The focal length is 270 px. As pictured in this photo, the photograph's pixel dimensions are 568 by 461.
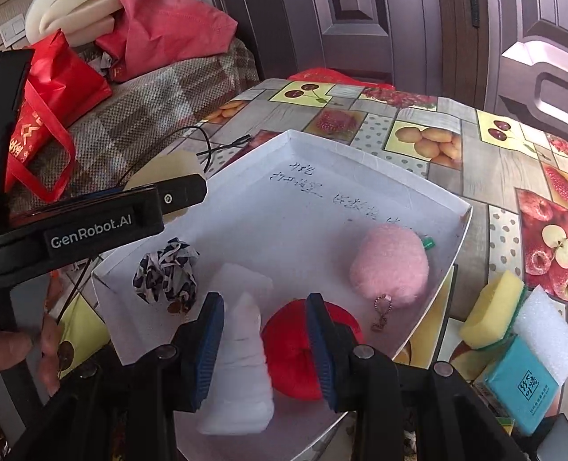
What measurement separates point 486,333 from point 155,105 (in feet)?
2.179

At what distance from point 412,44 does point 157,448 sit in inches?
33.66

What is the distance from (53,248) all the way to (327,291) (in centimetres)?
20.5

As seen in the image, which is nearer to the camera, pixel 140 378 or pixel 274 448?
pixel 140 378

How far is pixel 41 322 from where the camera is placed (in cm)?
9.5

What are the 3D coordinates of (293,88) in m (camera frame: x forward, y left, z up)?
(0.545, -0.025, 0.311)

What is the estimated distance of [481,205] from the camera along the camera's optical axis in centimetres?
26.9

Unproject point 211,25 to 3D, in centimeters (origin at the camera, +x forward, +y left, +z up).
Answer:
(49.0, 15.8, 48.0)

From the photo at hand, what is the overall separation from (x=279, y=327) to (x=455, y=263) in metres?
0.185

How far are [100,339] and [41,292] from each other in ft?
0.558

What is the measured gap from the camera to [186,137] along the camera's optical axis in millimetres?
476

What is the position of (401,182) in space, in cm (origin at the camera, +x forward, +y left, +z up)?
(27.3, -12.7, 5.1)

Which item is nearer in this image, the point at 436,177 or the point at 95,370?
the point at 95,370

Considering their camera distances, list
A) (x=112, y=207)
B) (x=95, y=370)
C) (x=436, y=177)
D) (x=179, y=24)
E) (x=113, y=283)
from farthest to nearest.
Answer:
(x=179, y=24)
(x=436, y=177)
(x=113, y=283)
(x=112, y=207)
(x=95, y=370)

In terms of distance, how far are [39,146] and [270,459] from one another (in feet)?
1.837

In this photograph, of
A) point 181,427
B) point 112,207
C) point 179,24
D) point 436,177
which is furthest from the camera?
point 179,24

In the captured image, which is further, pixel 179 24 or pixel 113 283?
pixel 179 24

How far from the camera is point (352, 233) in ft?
0.885

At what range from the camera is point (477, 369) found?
15.9 cm

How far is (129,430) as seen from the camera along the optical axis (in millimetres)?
42

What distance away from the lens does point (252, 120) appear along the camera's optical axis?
0.479 metres

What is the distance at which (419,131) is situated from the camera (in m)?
0.383

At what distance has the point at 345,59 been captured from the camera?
2.380 ft
